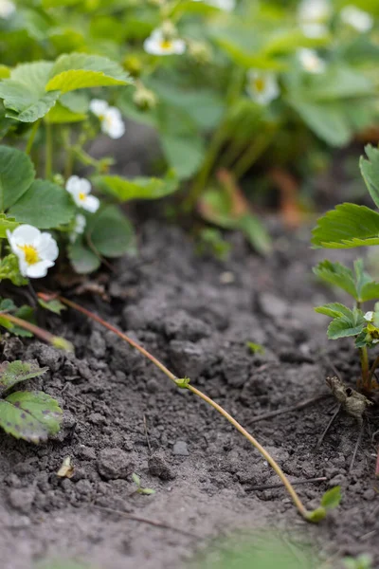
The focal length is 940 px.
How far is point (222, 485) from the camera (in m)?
0.48
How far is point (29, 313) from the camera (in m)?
0.54
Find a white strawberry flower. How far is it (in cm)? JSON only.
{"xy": [33, 250], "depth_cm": 49.0}
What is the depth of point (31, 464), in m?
0.47
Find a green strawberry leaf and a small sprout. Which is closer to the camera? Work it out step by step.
Green strawberry leaf: pixel (85, 73), depth ≈ 50.1 cm
Small sprout: pixel (326, 504), depth ≈ 44.8 cm
Depths: 44.8 < 50.1
Closer to the camera: small sprout
